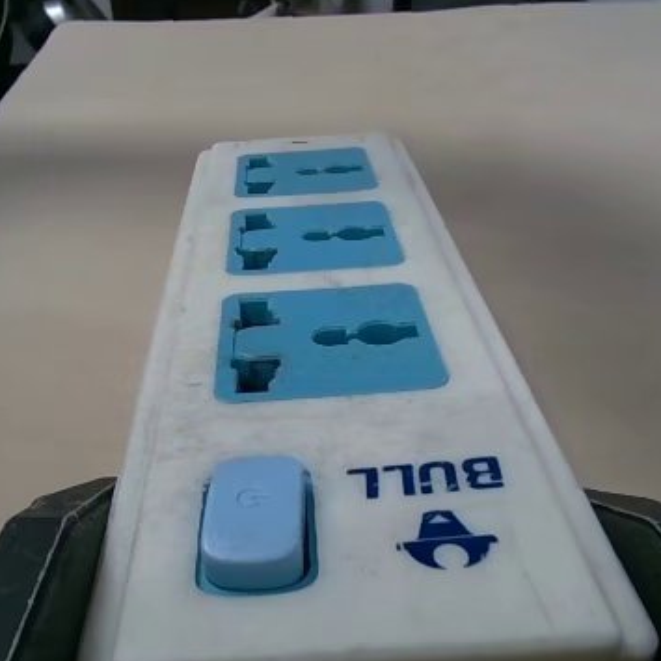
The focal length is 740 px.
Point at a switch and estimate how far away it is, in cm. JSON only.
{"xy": [252, 546], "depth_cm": 7.0}
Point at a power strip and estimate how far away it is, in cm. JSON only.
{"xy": [364, 593], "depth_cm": 6.9}
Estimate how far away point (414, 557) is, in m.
0.072
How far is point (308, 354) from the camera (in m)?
0.105
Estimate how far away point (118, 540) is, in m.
0.076
